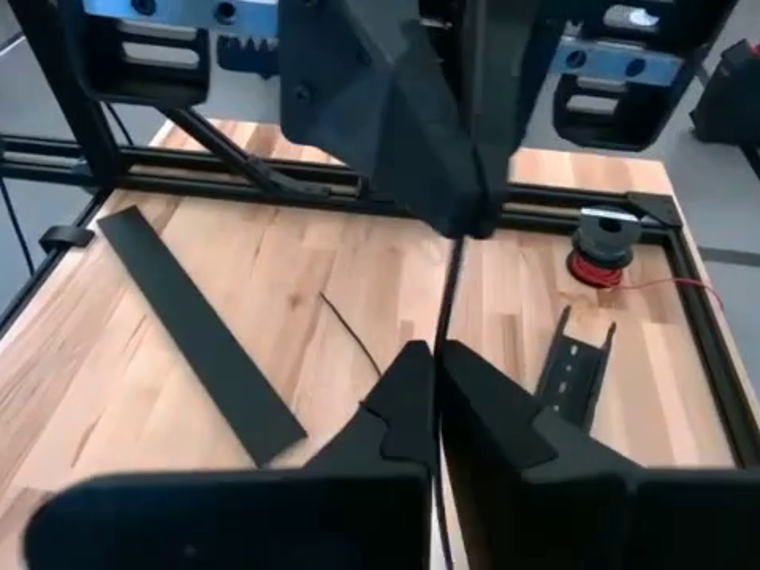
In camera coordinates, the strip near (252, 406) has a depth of 19 in.
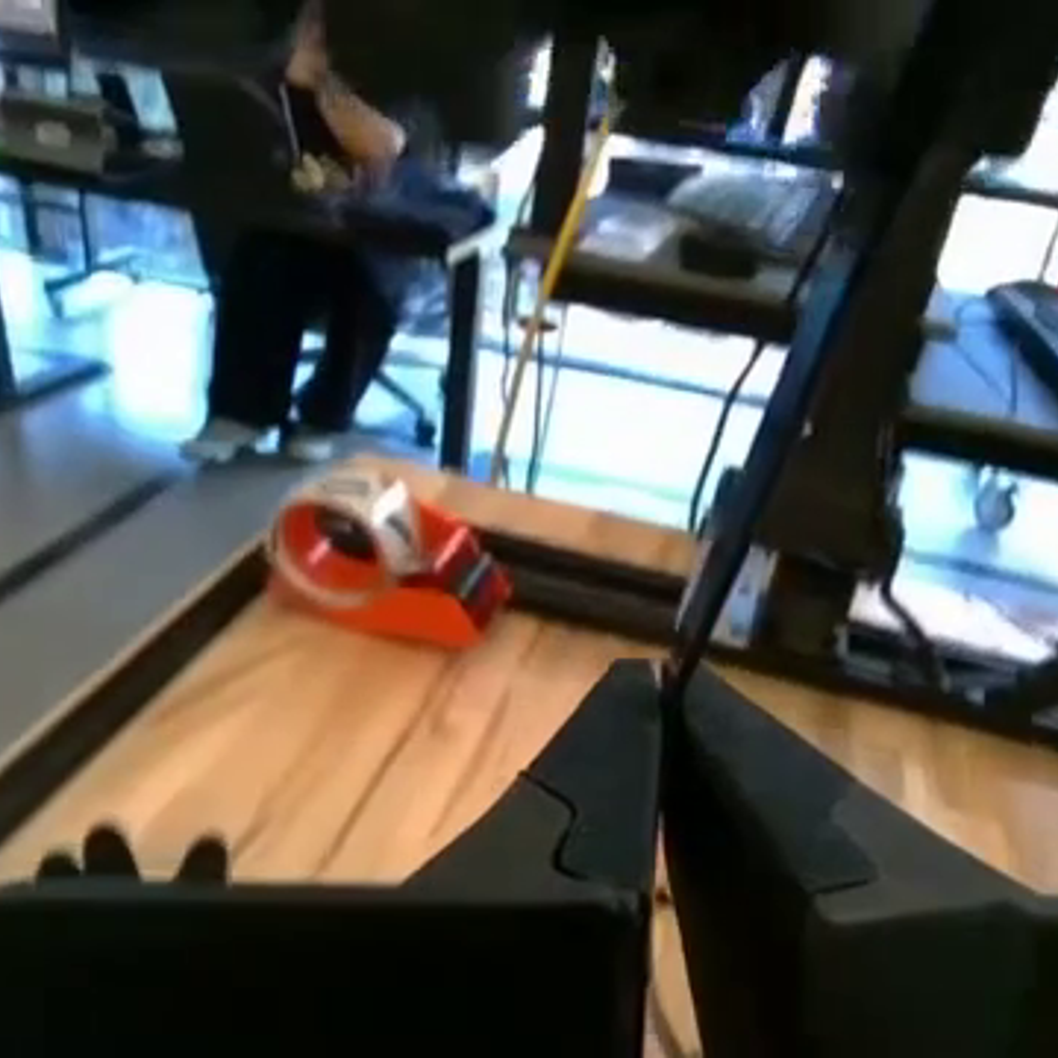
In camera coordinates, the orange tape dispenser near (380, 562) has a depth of 25 in.
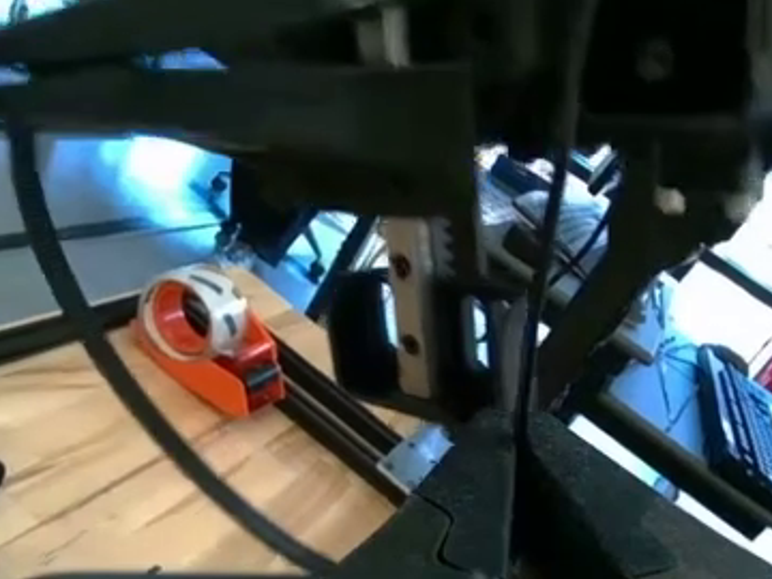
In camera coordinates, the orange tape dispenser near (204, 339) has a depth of 27 in.
